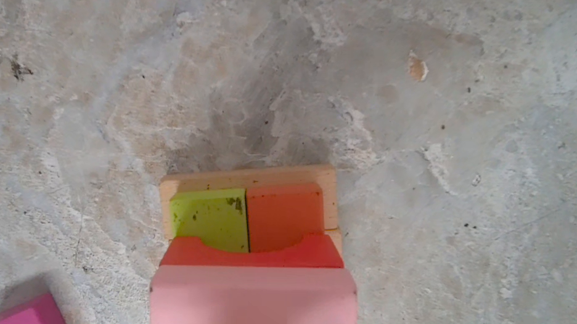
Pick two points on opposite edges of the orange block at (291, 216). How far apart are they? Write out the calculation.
True size ≈ 2.9 cm
Edge pixels: (248, 220), (323, 214)
Size in pixels = sqrt((323 - 248)^2 + (220 - 214)^2) = 75 px
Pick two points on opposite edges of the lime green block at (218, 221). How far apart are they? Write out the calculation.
True size ≈ 3.0 cm
Edge pixels: (172, 223), (247, 220)
Size in pixels = sqrt((247 - 172)^2 + (223 - 220)^2) = 75 px
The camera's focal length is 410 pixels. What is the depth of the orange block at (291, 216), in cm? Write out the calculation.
Depth = focal length * true size / size in pixels = 410 * 2.9 / 75 = 15.9 cm
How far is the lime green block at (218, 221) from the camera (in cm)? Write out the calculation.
Depth = focal length * true size / size in pixels = 410 * 3.0 / 75 = 16.4 cm
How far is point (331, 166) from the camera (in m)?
0.177
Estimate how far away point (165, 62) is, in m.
0.184
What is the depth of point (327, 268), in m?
0.126
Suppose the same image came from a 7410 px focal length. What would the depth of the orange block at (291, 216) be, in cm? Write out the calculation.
Depth = focal length * true size / size in pixels = 7410 * 2.9 / 75 = 286.5 cm
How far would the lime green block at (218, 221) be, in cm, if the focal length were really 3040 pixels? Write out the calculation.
Depth = focal length * true size / size in pixels = 3040 * 3.0 / 75 = 121.6 cm
